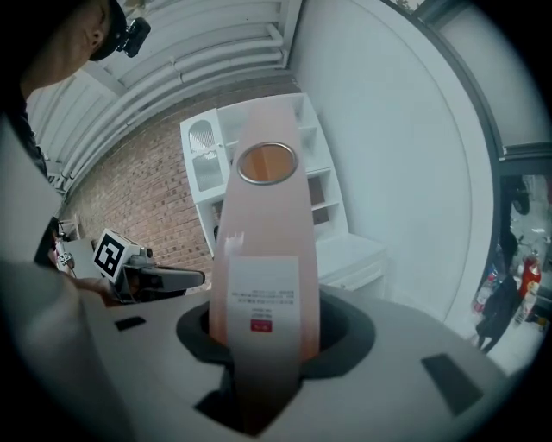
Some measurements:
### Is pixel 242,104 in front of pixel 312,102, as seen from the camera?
Yep

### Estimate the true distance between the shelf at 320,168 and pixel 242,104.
The distance is about 74.0 centimetres.

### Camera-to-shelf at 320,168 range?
About 84.8 centimetres from the camera.

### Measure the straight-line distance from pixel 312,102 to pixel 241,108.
It's about 71.9 centimetres.

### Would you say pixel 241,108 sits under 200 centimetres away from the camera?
Yep

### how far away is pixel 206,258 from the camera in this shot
The camera is 113.1 centimetres from pixel 206,258.

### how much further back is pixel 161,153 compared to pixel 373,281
33.6 centimetres, approximately.

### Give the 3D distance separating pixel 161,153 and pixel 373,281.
Around 205.4 centimetres, point to point.

